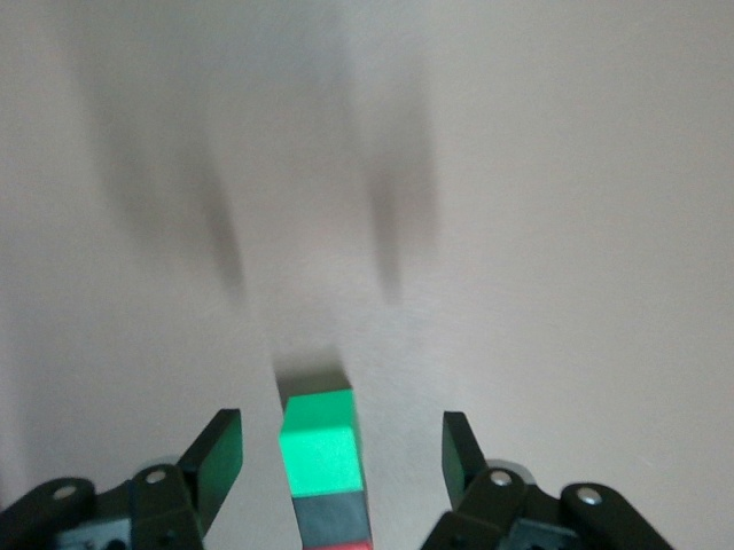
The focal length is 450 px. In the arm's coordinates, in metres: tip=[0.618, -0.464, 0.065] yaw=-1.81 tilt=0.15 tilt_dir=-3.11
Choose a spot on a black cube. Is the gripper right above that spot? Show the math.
Black cube: at (334, 520)
Where the gripper would land: (343, 422)
Offset right in the image ≈ -0.005 m
Offset up in the image ≈ -0.043 m
Image right, in the arm's axes = (cos(yaw), sin(yaw)) = (cos(-1.81), sin(-1.81)) = (-0.237, -0.972)
Image up, in the arm's axes = (-sin(yaw), cos(yaw)) = (0.972, -0.237)
Move = offset right × image right + offset up × image up = -0.005 × (-0.237, -0.972) + (-0.043) × (0.972, -0.237) = (-0.041, 0.015) m
Target = tip + move = (0.618, -0.464) + (-0.041, 0.015) = (0.577, -0.449) m
Distance to move = √((-0.041)² + 0.015²) = 0.044 m
Lined up (within 0.02 m)? 0.044 ≥ 0.02, so no
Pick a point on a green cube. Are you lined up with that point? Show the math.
Green cube: at (321, 452)
Where the gripper would land: (343, 422)
Offset right in the image ≈ -0.009 m
Offset up in the image ≈ -0.010 m
Image right, in the arm's axes = (cos(yaw), sin(yaw)) = (cos(-1.81), sin(-1.81)) = (-0.237, -0.972)
Image up, in the arm's axes = (-sin(yaw), cos(yaw)) = (0.972, -0.237)
Move = offset right × image right + offset up × image up = -0.009 × (-0.237, -0.972) + (-0.010) × (0.972, -0.237) = (-0.008, 0.011) m
Target = tip + move = (0.618, -0.464) + (-0.008, 0.011) = (0.610, -0.453) m
Distance to move = √((-0.008)² + 0.011²) = 0.014 m
Lined up (within 0.02 m)? 0.014 < 0.02, so yes
